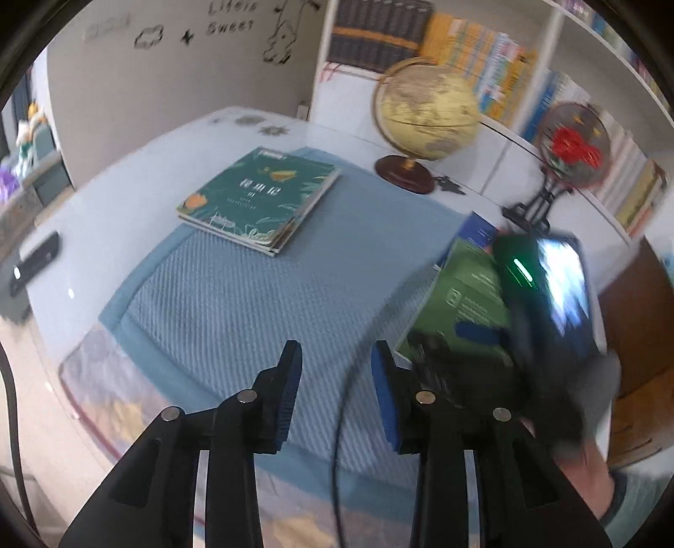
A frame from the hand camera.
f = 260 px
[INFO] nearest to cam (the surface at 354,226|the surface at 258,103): the surface at 354,226
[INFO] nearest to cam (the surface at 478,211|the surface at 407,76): the surface at 407,76
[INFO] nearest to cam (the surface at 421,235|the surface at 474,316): the surface at 474,316
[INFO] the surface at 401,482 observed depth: 181 millimeters
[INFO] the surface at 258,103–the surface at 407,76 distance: 1918 millimeters
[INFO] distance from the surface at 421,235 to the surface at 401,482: 332 millimeters
